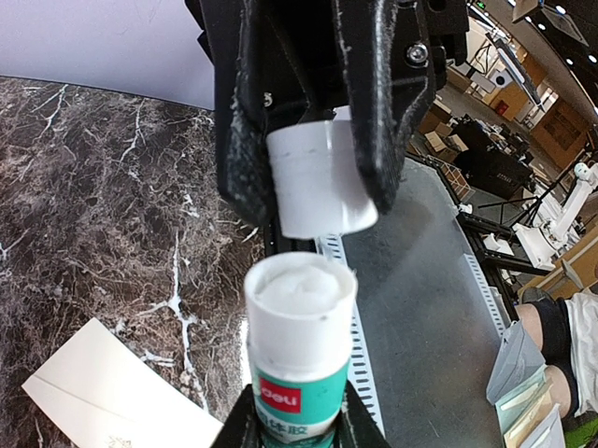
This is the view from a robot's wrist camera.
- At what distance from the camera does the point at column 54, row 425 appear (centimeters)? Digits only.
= 19
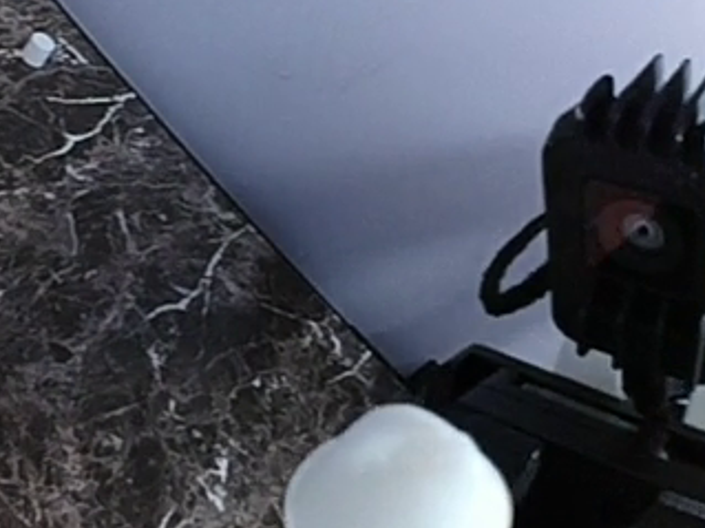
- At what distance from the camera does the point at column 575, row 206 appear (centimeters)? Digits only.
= 12
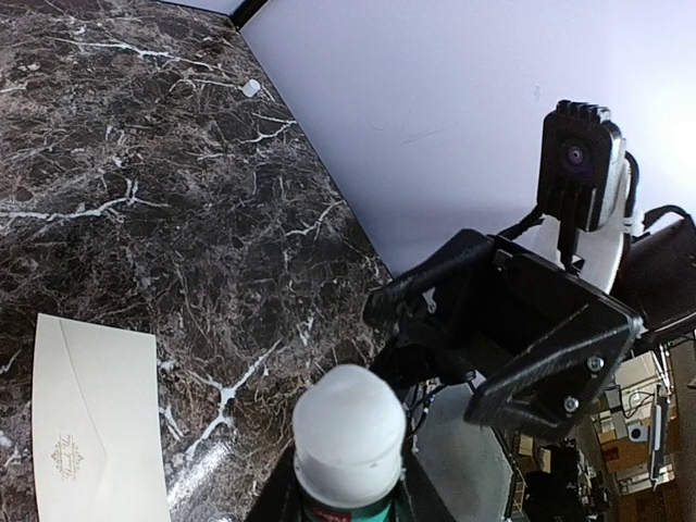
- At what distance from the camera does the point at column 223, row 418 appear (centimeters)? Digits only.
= 32
